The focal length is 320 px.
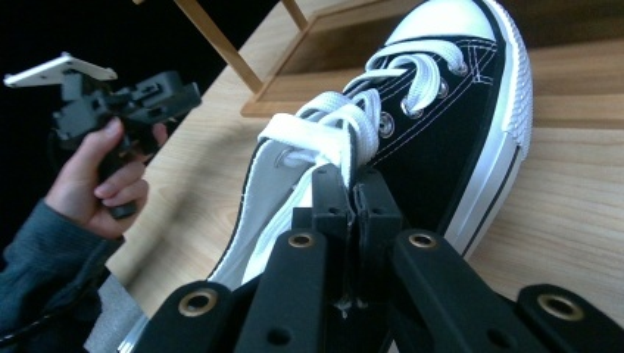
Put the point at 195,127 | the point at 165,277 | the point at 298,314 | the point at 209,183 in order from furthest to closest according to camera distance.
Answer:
the point at 195,127 > the point at 209,183 > the point at 165,277 > the point at 298,314

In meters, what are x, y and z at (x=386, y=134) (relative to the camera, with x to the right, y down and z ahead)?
(0.036, -0.020, 0.150)

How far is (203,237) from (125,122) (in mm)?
137

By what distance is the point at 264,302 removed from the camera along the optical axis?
5.5 cm

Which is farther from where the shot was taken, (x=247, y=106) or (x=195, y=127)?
(x=195, y=127)

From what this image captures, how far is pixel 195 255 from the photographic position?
333mm

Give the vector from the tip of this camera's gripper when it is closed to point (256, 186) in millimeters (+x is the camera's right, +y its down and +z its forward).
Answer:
(-32, -4, 27)

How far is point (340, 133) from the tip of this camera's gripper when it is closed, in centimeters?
2.5

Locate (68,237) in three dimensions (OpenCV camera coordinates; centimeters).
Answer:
(-22.4, 5.6, 29.3)

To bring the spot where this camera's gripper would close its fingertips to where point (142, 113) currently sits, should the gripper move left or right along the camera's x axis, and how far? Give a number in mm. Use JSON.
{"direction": "left", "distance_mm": 164}

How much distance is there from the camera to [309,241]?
0.073m

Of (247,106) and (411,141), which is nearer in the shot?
(411,141)

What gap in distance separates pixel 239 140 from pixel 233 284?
0.982 feet

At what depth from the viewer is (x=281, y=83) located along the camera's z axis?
44.8 cm

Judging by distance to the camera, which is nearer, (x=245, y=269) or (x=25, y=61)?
(x=245, y=269)

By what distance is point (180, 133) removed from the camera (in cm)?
53.9

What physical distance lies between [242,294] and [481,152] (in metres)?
0.097

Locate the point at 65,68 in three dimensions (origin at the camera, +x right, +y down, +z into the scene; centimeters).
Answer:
(-23.5, -10.5, 30.3)

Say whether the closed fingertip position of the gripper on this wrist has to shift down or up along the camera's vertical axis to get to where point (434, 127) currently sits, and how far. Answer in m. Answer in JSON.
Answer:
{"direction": "up", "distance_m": 0.030}

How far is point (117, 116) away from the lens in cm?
28.8

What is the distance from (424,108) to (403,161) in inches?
1.10

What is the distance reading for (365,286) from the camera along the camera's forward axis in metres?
0.084

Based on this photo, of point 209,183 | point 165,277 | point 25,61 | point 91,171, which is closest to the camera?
point 91,171

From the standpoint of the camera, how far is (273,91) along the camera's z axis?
446 mm

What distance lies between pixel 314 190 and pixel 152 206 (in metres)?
0.412

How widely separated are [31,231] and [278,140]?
0.962 feet

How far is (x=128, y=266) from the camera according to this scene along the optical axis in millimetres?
381
